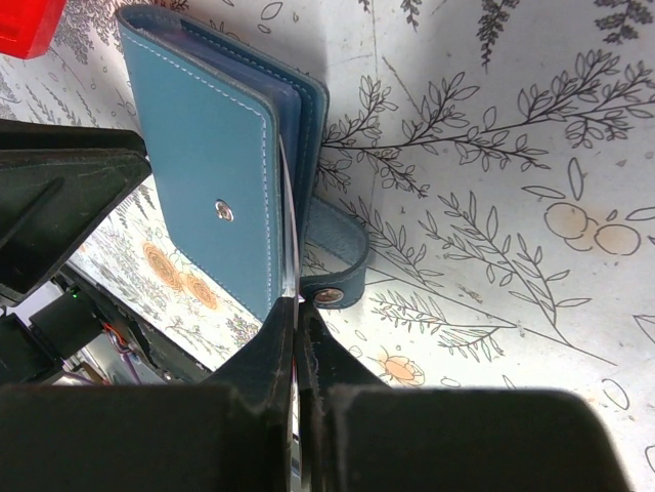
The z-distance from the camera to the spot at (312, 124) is 12.9 cm.
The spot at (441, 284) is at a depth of 14.0 cm.
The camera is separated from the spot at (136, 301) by 39.3 cm.
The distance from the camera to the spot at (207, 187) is 15.1 cm.
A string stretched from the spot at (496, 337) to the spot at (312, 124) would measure 8.5 cm.
